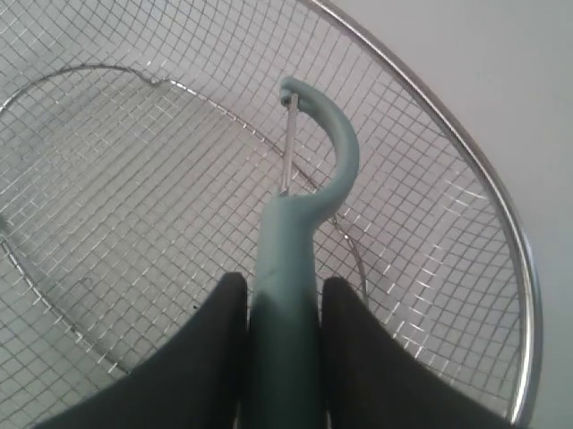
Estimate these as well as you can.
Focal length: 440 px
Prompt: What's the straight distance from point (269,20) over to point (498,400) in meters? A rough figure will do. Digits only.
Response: 0.23

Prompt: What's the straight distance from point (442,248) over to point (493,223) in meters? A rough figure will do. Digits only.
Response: 0.04

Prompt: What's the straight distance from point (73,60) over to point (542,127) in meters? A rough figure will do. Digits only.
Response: 0.27

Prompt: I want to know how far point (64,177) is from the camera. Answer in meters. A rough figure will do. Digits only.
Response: 0.22

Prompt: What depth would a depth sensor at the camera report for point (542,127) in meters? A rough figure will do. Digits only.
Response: 0.26

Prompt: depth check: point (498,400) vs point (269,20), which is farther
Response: point (269,20)

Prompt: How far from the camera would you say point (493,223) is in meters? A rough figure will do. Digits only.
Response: 0.23

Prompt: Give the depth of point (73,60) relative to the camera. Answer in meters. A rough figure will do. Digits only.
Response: 0.25

